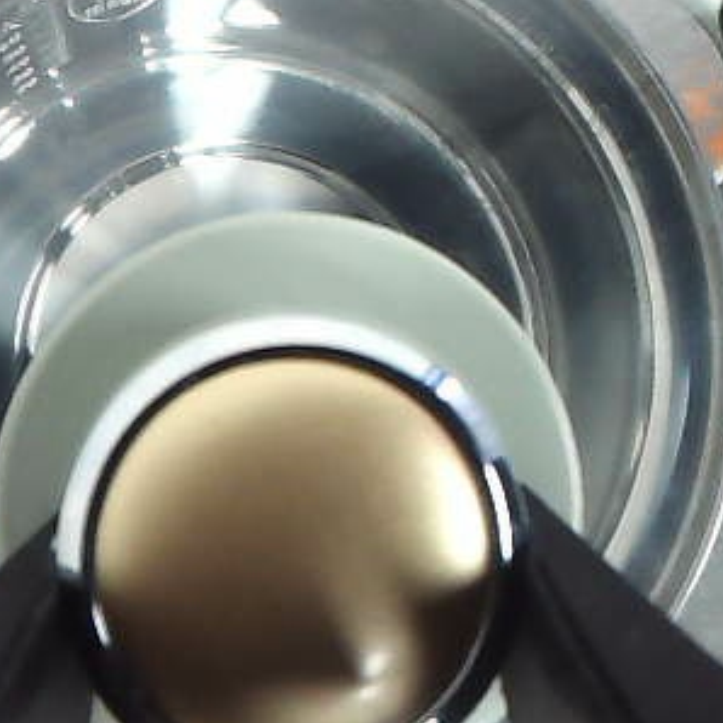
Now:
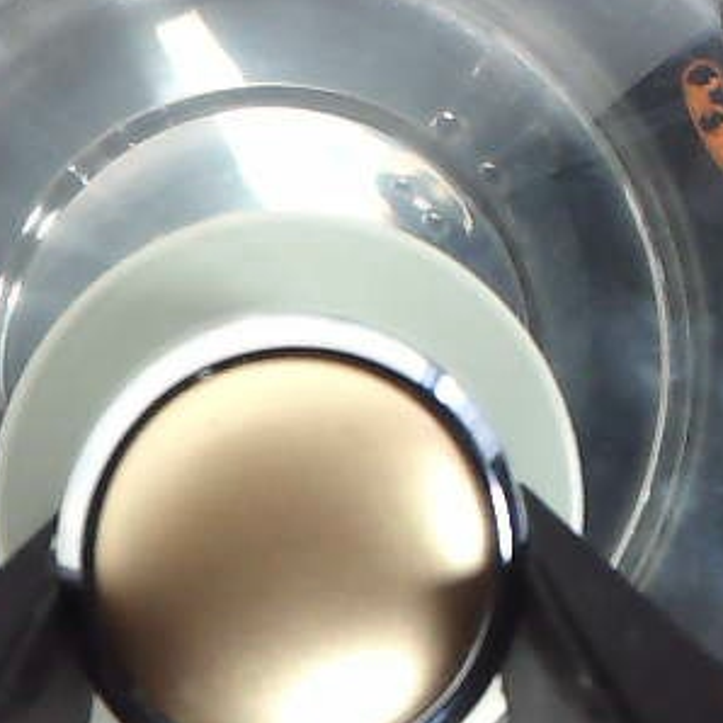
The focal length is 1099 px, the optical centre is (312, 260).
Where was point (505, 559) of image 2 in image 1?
on the gripper
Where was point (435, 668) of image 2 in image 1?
moved
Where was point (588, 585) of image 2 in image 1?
on the gripper
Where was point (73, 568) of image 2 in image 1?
on the gripper
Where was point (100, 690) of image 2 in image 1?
on the gripper
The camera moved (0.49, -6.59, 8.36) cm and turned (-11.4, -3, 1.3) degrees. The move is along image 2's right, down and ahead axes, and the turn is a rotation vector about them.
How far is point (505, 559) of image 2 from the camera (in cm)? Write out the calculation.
In image 1: it moves with the camera, so can't triangulate
Depth by eye ≈ 10.8 cm
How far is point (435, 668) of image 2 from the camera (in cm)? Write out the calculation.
In image 1: it moved, so can't triangulate
Depth by eye ≈ 10.8 cm
